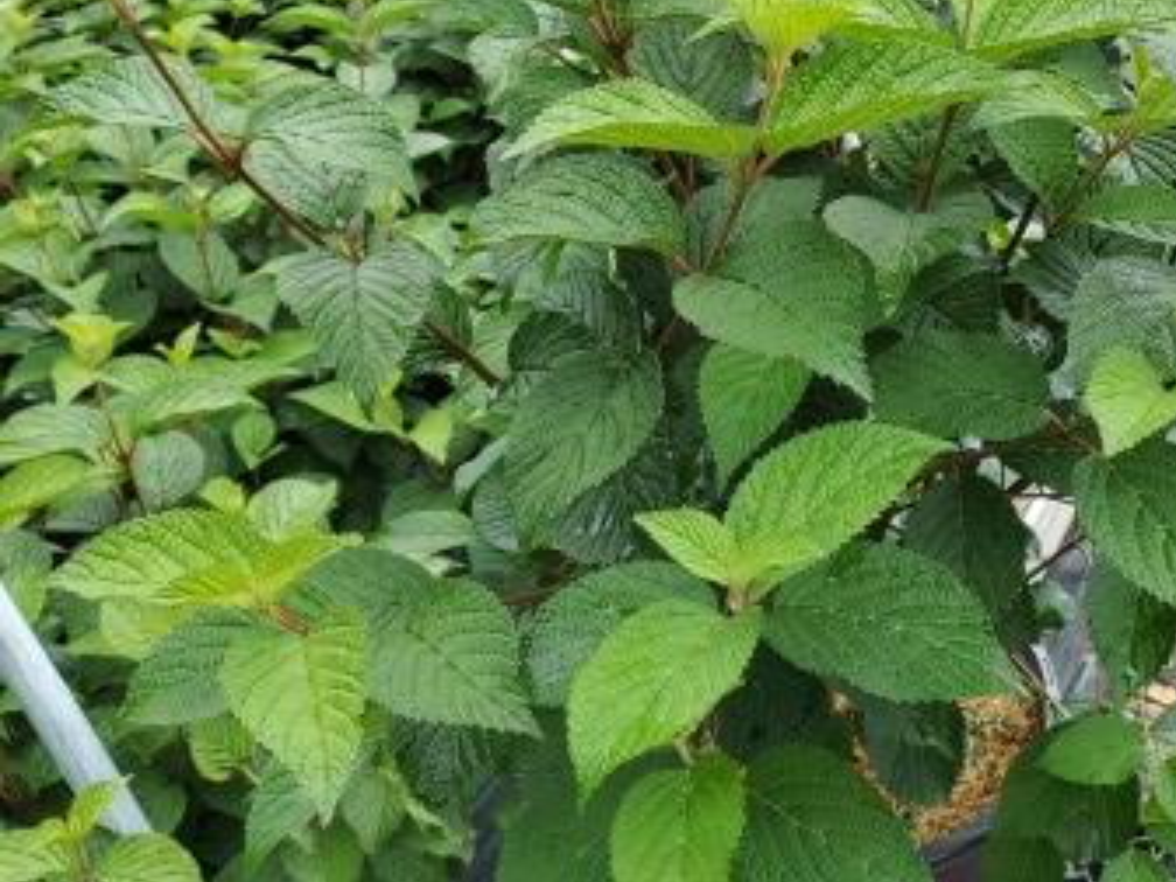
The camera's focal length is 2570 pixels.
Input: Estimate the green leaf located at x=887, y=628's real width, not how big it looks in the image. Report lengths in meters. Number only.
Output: 0.07
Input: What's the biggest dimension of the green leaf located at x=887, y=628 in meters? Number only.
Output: 0.12
